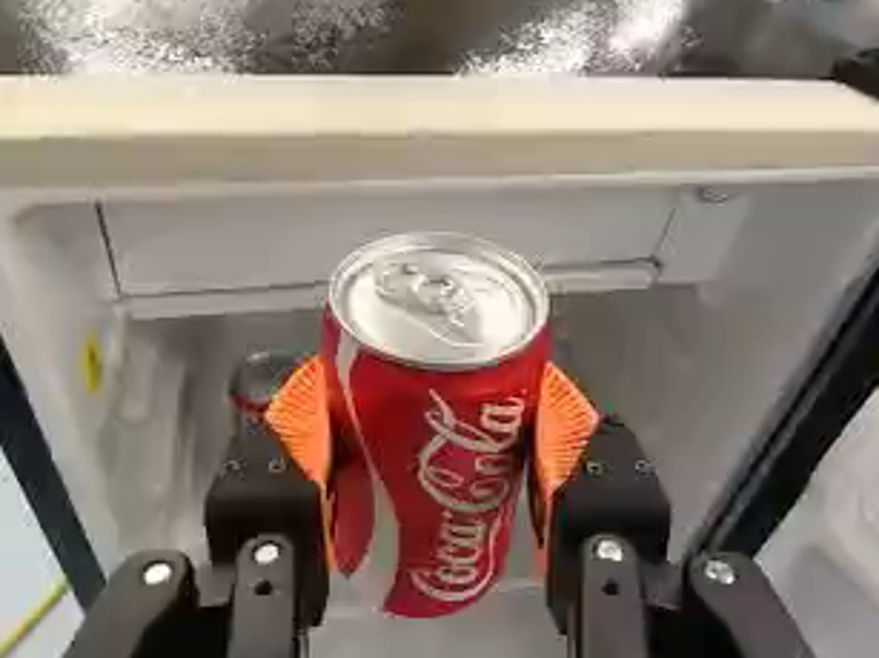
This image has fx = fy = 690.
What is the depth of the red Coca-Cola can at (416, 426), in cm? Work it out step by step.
Real size ≈ 4.4 cm
Opposite edges: (336, 426), (531, 426)
Size in the image = 531 − 336 = 195 px
Distance from the camera = focal length × real size ÷ size in the image = 690 × 4.4 ÷ 195 = 15.6 cm
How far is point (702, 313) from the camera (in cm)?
49.4
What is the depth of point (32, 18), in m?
0.307
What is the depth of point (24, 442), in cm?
32.9
